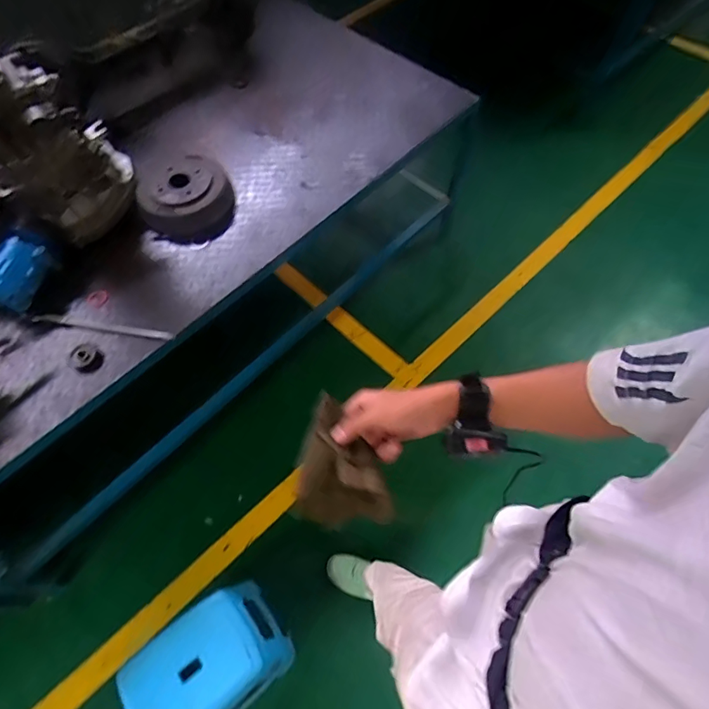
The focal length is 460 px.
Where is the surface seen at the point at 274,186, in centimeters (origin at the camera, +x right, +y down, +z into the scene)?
(-22.2, -46.8, 129.0)

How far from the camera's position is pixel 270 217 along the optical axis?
4.106ft

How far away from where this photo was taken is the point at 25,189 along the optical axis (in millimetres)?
1011

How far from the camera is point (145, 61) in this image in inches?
54.89

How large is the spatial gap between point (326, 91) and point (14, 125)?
2.708 ft

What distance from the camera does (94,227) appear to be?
45.83 inches

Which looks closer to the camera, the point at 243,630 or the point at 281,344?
the point at 243,630

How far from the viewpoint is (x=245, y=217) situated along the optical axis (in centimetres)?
126.0

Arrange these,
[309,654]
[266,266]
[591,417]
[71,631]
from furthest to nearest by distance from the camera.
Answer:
[71,631] > [309,654] > [266,266] > [591,417]

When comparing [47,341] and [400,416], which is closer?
[400,416]

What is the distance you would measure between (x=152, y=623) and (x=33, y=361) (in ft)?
3.02

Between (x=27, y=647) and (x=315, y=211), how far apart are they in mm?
1657

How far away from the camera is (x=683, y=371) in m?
0.37

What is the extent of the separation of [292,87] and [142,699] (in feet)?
5.71

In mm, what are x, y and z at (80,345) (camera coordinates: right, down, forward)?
(-624, -20, 1055)

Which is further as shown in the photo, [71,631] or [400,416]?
[71,631]

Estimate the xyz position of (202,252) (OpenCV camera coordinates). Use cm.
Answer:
(-39.0, -26.3, 118.7)

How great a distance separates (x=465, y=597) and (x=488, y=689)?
138 millimetres

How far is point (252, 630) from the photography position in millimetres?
1136

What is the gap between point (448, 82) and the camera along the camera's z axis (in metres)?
1.45

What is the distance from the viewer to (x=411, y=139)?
1.39m

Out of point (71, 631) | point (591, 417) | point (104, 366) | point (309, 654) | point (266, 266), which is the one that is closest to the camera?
point (591, 417)

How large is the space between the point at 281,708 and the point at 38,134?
155.4 cm
